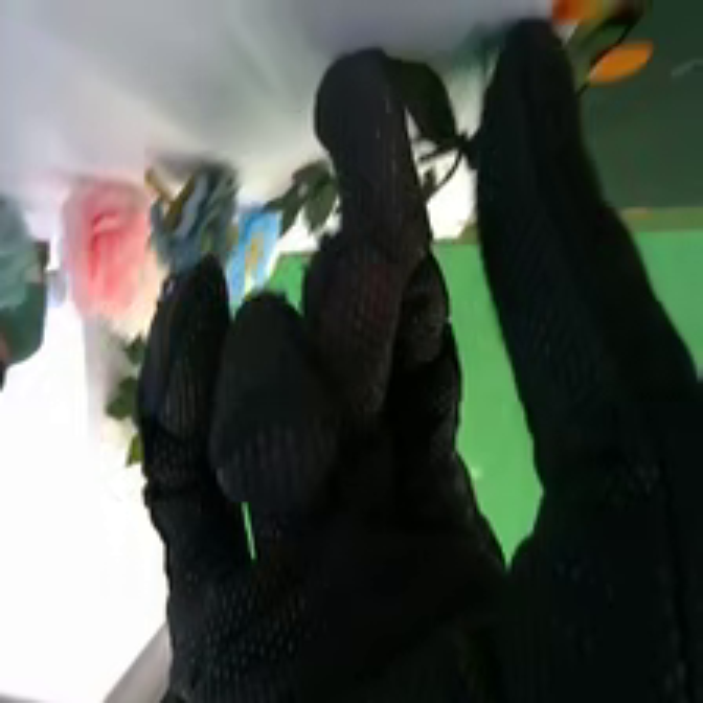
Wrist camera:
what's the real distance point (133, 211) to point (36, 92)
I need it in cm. It comes to 6 cm.
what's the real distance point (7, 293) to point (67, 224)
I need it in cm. It comes to 6 cm.
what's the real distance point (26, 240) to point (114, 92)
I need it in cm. It comes to 11 cm.
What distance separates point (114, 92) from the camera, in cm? About 10 cm.
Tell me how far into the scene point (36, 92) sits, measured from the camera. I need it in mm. Depth: 99 mm.
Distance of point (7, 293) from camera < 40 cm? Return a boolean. True
